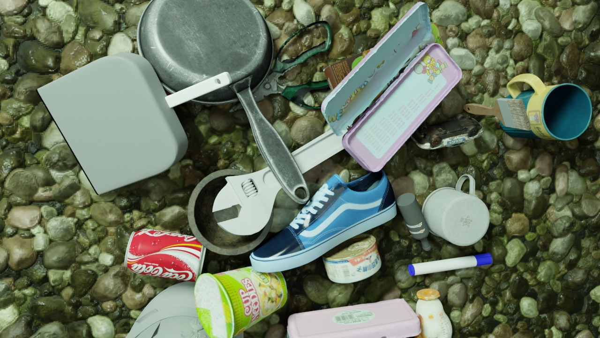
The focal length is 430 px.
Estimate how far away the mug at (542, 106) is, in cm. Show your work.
Opposite edges: (500, 121), (590, 121)
True size ≈ 14.0 cm
Apparent size = 590 - 500 = 90 px
Distance from the camera = focal length × true size / apparent size = 430 × 14.0 / 90 = 66.9 cm
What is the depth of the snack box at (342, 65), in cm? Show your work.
Opposite edges: (327, 76), (440, 33)
True size ≈ 18.3 cm
Apparent size = √((440 - 327)² + (76 - 33)²) = 121 px
Distance from the camera = focal length × true size / apparent size = 430 × 18.3 / 121 = 65.0 cm
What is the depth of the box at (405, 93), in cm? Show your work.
Opposite edges: (439, 44), (343, 147)
True size ≈ 20.1 cm
Apparent size = √((439 - 343)² + (147 - 44)²) = 141 px
Distance from the camera = focal length × true size / apparent size = 430 × 20.1 / 141 = 61.3 cm
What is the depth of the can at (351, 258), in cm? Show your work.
Opposite edges: (325, 270), (378, 250)
True size ≈ 8.5 cm
Apparent size = √((378 - 325)² + (270 - 250)²) = 57 px
Distance from the camera = focal length × true size / apparent size = 430 × 8.5 / 57 = 64.1 cm
